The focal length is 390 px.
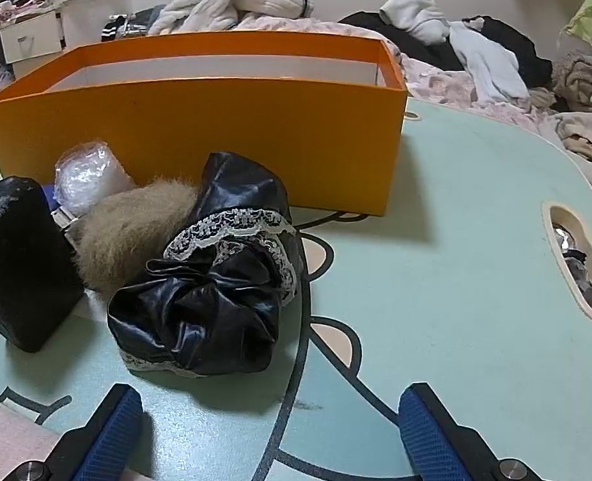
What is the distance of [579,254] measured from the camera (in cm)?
19.2

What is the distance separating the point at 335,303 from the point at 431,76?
27.20 inches

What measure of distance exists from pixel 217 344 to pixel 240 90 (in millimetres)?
106

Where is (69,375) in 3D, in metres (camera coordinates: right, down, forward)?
(-0.083, 0.048, 0.121)

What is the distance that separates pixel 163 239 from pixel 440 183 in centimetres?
17.5

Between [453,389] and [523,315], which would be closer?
[453,389]

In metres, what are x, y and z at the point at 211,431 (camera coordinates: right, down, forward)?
(-0.026, 0.059, 0.110)

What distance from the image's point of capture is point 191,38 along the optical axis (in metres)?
0.254

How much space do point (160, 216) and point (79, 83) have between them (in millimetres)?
209

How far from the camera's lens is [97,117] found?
0.558 feet

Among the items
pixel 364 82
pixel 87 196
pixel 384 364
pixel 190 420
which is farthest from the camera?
pixel 364 82

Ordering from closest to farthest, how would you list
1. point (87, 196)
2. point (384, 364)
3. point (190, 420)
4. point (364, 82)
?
point (190, 420) < point (384, 364) < point (87, 196) < point (364, 82)

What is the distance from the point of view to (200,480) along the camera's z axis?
97 millimetres

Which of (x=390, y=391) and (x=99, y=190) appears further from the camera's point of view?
(x=99, y=190)

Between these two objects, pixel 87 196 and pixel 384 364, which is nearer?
pixel 384 364

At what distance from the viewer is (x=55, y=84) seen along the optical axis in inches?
9.50

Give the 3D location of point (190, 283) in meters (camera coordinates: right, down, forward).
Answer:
(-0.032, 0.013, 0.116)

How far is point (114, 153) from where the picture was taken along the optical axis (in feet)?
0.596

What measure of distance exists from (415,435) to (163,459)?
7.5 centimetres

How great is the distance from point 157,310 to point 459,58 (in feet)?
3.518

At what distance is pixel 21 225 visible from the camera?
110 millimetres

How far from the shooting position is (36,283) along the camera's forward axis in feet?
0.396

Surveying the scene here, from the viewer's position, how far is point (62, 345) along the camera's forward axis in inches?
5.17
